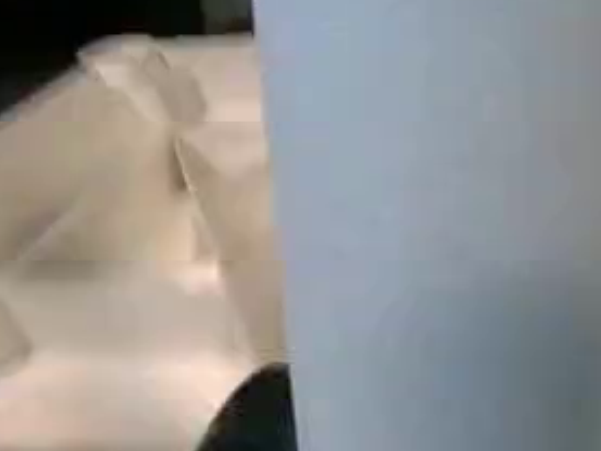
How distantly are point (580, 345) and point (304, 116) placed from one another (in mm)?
22

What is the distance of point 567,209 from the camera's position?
0.156 feet

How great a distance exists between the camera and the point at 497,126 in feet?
0.15

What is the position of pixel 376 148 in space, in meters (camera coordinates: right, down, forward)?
(0.005, -0.004, 0.051)

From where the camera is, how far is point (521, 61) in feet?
0.15

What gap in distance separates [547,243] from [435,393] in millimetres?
13

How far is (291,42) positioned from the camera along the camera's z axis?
5.4 centimetres

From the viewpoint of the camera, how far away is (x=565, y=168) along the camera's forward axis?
47 millimetres

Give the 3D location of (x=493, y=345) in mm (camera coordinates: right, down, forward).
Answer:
(12, 7, 52)

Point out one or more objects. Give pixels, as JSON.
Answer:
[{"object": "tabletop", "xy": [68, 354]}]

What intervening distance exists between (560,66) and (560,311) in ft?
0.05

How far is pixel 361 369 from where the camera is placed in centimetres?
5.7

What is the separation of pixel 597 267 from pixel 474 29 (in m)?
0.01

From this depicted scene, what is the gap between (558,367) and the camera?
0.168 feet

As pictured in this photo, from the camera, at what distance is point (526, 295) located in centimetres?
5.0
